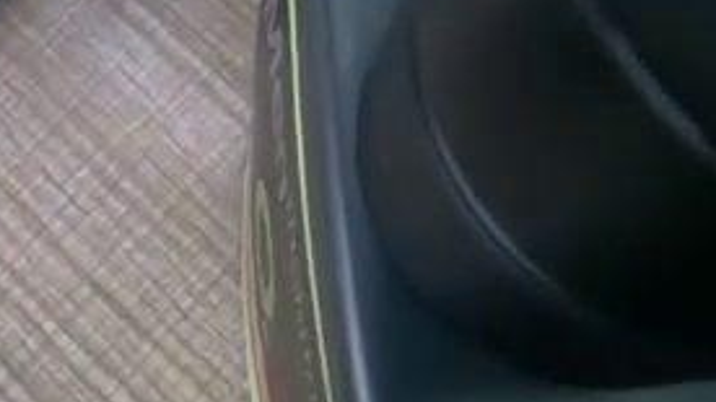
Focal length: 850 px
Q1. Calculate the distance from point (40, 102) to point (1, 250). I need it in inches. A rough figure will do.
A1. 1 inch

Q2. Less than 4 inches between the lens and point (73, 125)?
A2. no

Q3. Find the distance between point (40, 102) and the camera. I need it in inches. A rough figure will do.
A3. 6 inches

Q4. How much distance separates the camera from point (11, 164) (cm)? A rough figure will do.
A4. 15 centimetres

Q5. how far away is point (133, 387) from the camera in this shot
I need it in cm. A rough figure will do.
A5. 15 centimetres

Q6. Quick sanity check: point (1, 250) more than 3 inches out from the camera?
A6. yes

